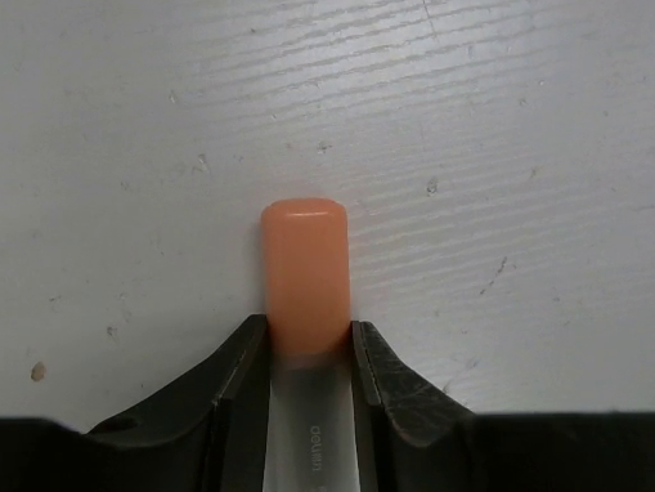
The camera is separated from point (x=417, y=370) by 158 mm.
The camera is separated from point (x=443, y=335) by 158 mm.
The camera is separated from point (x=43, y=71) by 143 mm.
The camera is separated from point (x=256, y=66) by 148 mm.
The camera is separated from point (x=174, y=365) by 151 mm.
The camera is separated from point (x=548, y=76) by 155 mm.
